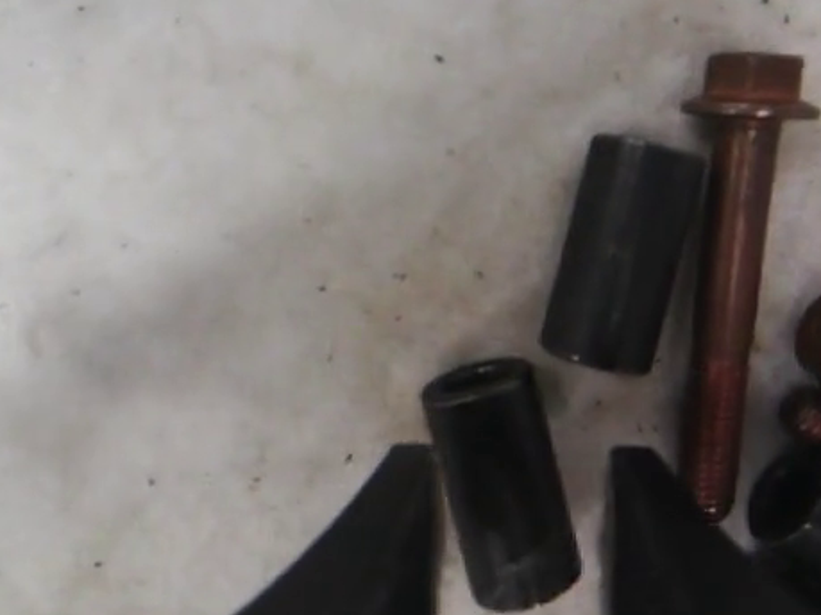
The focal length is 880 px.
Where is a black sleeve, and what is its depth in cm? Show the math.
Location: (501, 485)
Edge pixels: (471, 364), (533, 607)
Apparent size = √((533 - 471)² + (607 - 364)²) = 251 px
True size ≈ 3.7 cm
Depth = focal length × true size / apparent size = 880 × 3.7 / 251 = 13.0 cm
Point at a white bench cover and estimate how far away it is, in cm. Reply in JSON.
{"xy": [203, 136], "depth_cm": 13.0}
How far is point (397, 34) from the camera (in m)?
0.133
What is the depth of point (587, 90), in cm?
13.8
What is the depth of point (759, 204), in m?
0.134
